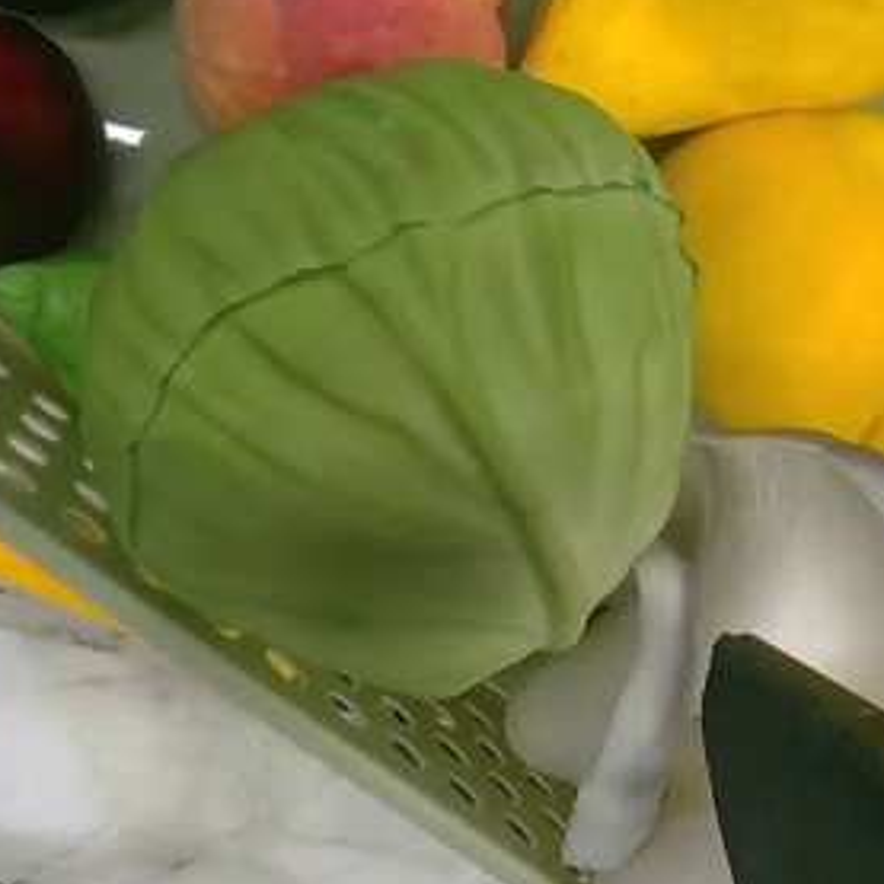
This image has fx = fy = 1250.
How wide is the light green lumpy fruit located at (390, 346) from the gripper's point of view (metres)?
0.087 metres.

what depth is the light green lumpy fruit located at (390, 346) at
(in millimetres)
159 millimetres.

